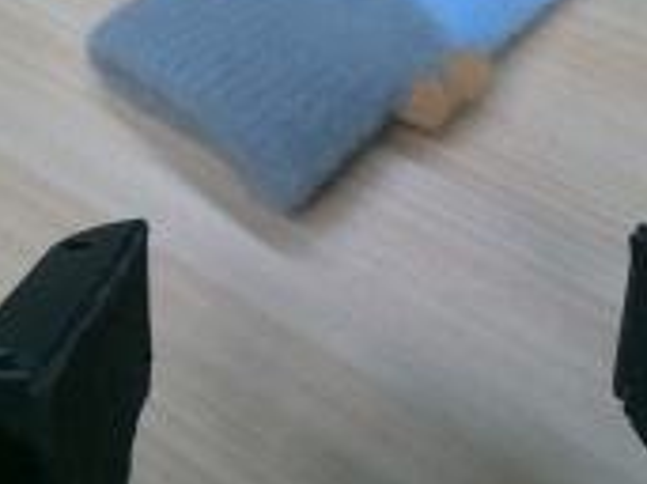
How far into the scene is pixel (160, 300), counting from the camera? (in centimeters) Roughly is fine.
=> Somewhere near 14 centimeters.
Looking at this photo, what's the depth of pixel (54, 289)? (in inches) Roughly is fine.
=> It's roughly 3 inches from the lens.
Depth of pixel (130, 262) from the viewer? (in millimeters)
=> It's 89 millimeters away.
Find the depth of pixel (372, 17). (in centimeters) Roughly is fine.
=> The depth is 15 centimeters.
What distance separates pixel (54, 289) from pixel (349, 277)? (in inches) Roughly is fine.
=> Roughly 3 inches.
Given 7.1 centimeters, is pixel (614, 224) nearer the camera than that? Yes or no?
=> No
